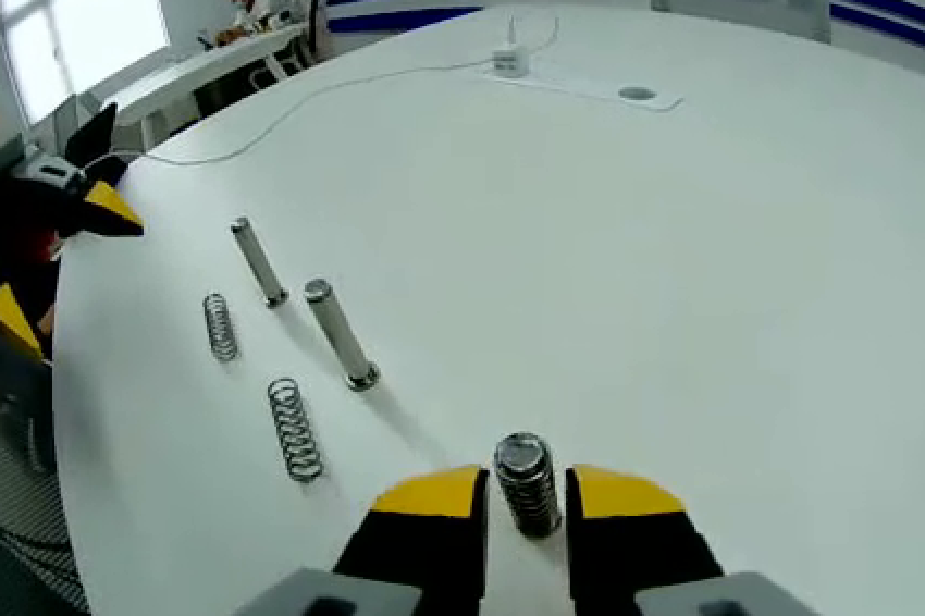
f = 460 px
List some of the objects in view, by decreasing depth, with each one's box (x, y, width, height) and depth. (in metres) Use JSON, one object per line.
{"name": "white desk", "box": [104, 24, 203, 124], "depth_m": 1.655}
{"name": "white plug adapter", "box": [490, 17, 39, 61], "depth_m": 0.516}
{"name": "metal spring", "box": [202, 292, 37, 69], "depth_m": 0.216}
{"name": "metal pin", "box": [231, 218, 56, 89], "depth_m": 0.213}
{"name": "metal spring", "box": [268, 377, 56, 106], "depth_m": 0.162}
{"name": "metal pin", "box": [305, 279, 76, 113], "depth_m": 0.162}
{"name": "metal spring", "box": [494, 433, 68, 105], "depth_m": 0.103}

